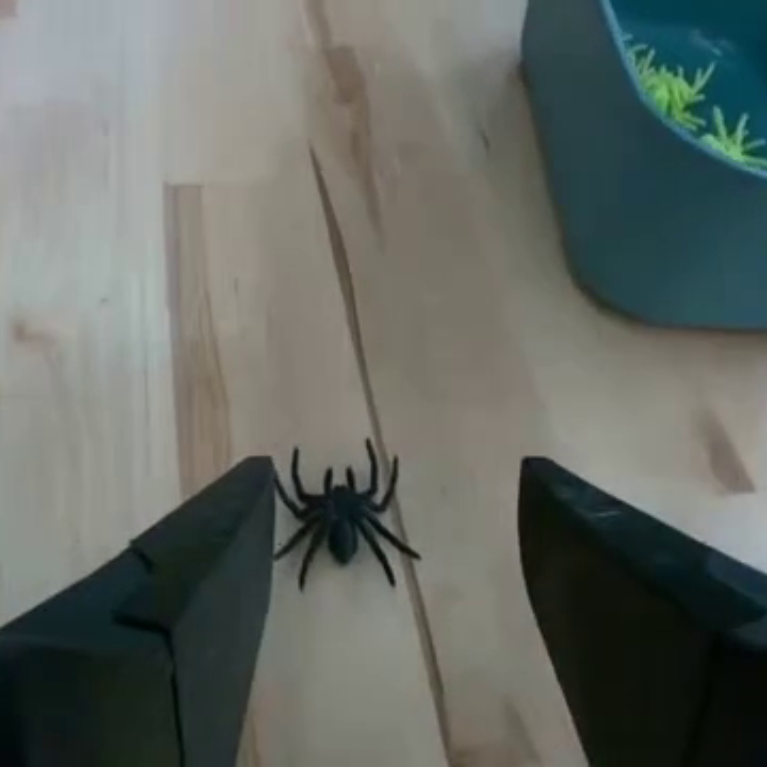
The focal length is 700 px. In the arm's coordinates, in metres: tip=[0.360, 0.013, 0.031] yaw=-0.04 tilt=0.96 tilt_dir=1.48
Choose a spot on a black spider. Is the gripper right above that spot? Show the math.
Black spider: pixel (337, 520)
Spot straight below the gripper: (383, 575)
Gap right in the picture ≈ -0.009 m
Gap up in the picture ≈ 0.011 m
Picture right, in the arm's axes = (cos(yaw), sin(yaw)) = (cos(-0.04), sin(-0.04)) = (0.999, -0.040)
Picture up, in the arm's axes = (-sin(yaw), cos(yaw)) = (0.040, 0.999)
Move = gap right × picture right + gap up × picture up = -0.009 × (0.999, -0.040) + 0.011 × (0.040, 0.999) = (-0.009, 0.011) m
Target = tip + move = (0.360, 0.013) + (-0.009, 0.011) = (0.351, 0.024) m
Length of the move = √((-0.009)² + 0.011²) = 0.014 m
Lined up (within 0.02 m)? 0.014 < 0.02, so yes
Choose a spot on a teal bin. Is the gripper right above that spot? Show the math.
Teal bin: pixel (678, 216)
Spot straight below the gripper: (383, 575)
Gap right in the picture ≈ 0.060 m
Gap up in the picture ≈ 0.063 m
Picture right, in the arm's axes = (cos(yaw), sin(yaw)) = (cos(-0.04), sin(-0.04)) = (0.999, -0.040)
Picture up, in the arm's axes = (-sin(yaw), cos(yaw)) = (0.040, 0.999)
Move = gap right × picture right + gap up × picture up = 0.060 × (0.999, -0.040) + 0.063 × (0.040, 0.999) = (0.062, 0.061) m
Target = tip + move = (0.360, 0.013) + (0.062, 0.061) = (0.422, 0.074) m
Length of the move = √(0.062² + 0.061²) = 0.087 m
Lined up (within 0.02 m)? 0.087 ≥ 0.02, so no
